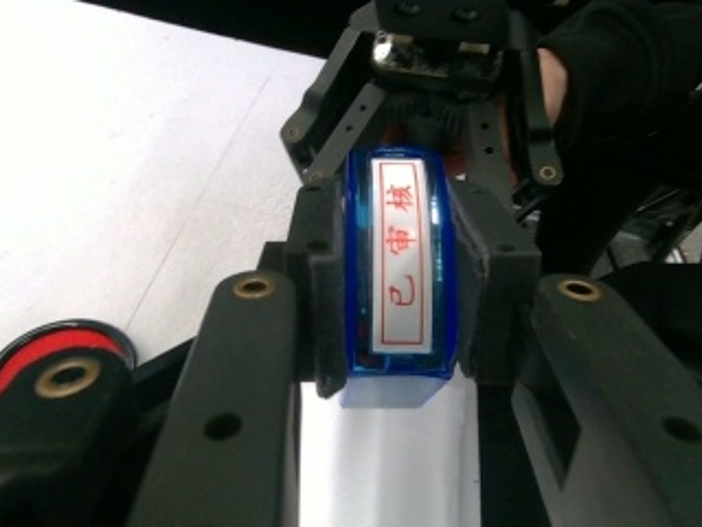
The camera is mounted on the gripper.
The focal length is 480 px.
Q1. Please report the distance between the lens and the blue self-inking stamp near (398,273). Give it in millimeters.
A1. The depth is 99 mm.

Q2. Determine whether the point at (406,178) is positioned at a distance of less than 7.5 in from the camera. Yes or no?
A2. yes

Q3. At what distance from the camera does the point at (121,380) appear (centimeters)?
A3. It's 6.1 cm away.

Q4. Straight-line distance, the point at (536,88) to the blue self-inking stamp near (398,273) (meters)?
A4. ~0.122 m

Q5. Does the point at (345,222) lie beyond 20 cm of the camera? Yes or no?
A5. no

